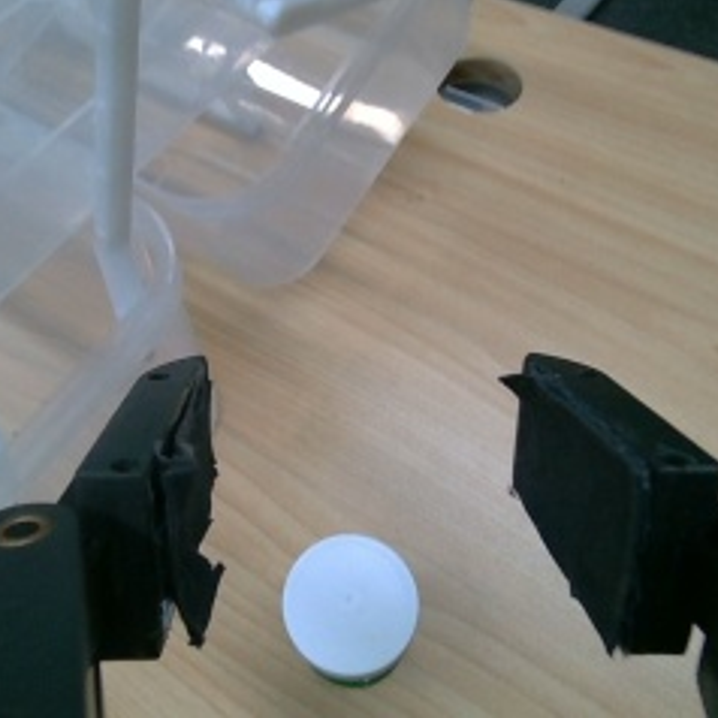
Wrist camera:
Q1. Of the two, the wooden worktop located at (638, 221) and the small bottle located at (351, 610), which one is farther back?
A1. the wooden worktop

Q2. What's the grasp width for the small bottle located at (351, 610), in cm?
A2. 4.0 centimetres

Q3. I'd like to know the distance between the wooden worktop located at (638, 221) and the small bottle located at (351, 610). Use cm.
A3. 24.6 centimetres

